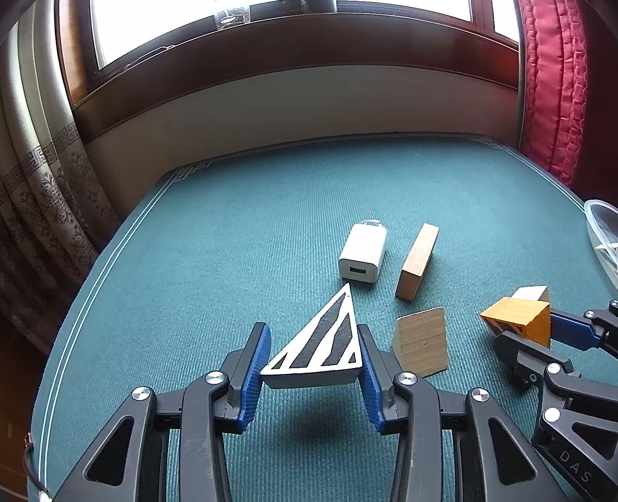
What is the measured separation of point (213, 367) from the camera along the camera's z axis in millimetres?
144

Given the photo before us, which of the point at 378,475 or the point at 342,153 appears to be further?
the point at 342,153

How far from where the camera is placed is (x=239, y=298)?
0.615 feet

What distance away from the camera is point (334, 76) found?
39.5 cm

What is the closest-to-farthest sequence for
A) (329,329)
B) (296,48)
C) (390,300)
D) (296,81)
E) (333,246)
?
(329,329)
(390,300)
(333,246)
(296,48)
(296,81)

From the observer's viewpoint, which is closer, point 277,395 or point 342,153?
point 277,395

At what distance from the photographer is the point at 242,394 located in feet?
0.228

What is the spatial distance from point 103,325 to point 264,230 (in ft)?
0.635

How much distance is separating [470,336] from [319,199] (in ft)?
0.688

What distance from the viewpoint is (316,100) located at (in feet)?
1.402

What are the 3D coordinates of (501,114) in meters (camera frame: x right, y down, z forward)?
(0.470, -0.344, 0.421)

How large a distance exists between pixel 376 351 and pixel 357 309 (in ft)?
0.247

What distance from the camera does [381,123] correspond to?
0.463 meters

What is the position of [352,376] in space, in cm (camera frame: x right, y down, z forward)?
(1.7, 5.0, 9.1)

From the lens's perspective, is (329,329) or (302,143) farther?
(302,143)

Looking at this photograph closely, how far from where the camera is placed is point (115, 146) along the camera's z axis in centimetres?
42.3

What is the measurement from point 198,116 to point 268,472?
54.5 cm

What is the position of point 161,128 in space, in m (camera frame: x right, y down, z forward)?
(-0.309, -0.262, 0.424)

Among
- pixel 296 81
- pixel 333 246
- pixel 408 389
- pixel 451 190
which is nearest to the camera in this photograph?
pixel 408 389

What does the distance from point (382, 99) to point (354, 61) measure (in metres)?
0.097

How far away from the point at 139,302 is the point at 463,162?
0.473 m

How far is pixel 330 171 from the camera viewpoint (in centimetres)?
34.2

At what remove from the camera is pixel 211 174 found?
0.408 metres
